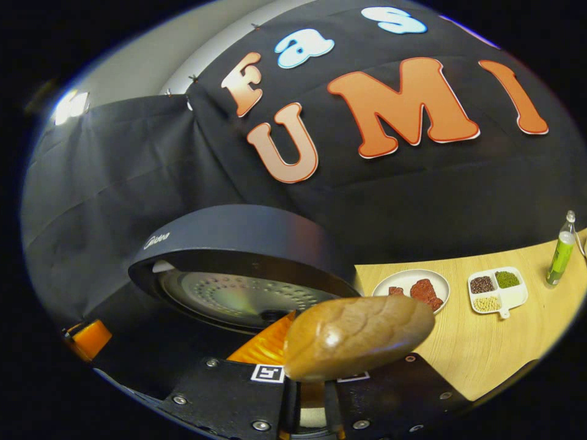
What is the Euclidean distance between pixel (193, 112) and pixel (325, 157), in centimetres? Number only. 91.6
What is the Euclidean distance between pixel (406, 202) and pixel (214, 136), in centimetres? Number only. 93.8
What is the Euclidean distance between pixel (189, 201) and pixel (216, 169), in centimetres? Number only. 23.3
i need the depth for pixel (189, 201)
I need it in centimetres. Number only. 87.8
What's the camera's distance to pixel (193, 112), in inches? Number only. 35.2
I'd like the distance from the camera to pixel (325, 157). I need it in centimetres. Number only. 60.5
